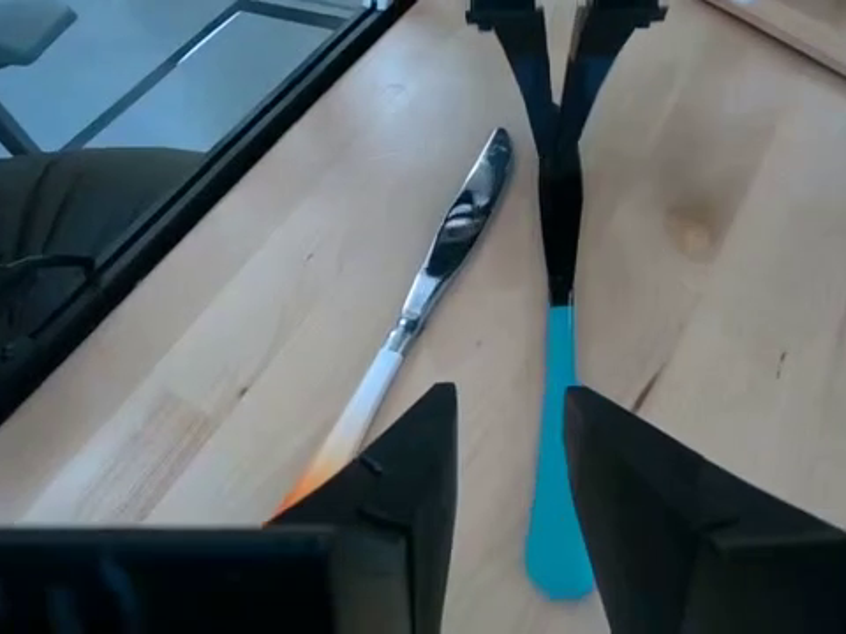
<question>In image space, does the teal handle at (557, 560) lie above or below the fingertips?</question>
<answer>Below</answer>
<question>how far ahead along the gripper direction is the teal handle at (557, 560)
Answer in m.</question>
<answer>0.043 metres</answer>
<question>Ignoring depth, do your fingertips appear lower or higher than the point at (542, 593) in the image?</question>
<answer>Higher</answer>
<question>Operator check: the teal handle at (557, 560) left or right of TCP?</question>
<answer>Right</answer>
